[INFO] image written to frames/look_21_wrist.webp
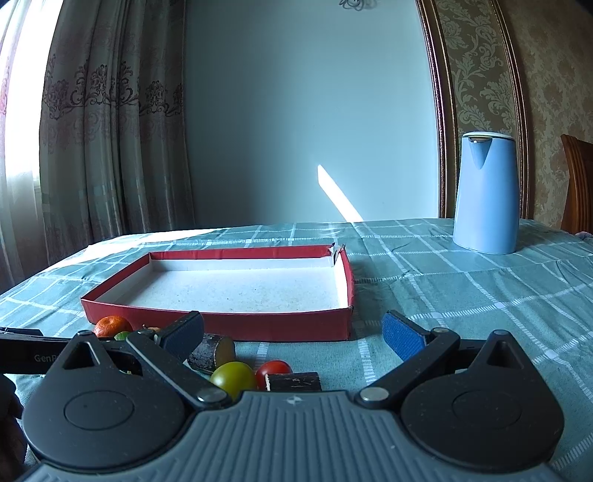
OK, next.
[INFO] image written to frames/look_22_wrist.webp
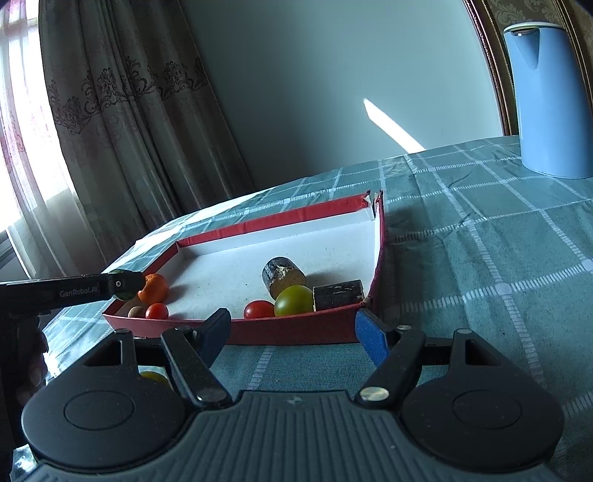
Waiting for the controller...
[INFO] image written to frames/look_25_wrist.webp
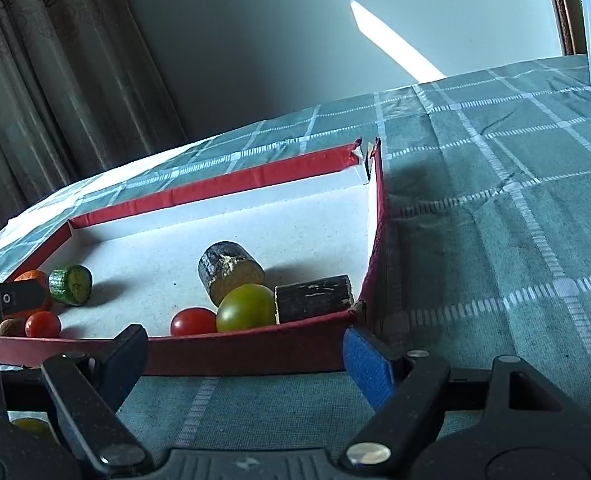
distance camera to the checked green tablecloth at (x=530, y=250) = 0.205 meters
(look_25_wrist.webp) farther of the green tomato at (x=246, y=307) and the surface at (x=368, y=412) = The green tomato at (x=246, y=307)
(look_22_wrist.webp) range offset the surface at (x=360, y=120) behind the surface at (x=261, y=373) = 0.838 meters
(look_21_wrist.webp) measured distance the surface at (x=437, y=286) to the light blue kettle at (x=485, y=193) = 0.244 meters
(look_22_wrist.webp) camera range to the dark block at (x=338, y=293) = 0.182 meters
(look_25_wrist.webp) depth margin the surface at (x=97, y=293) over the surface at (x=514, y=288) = 0.124 meters
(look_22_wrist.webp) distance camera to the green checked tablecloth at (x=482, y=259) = 0.195 meters
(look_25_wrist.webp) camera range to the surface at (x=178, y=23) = 1.184 meters
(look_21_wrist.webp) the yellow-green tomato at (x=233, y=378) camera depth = 0.168 meters
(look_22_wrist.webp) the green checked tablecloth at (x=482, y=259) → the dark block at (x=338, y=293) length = 0.132 meters
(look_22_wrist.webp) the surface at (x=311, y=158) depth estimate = 1.224 meters
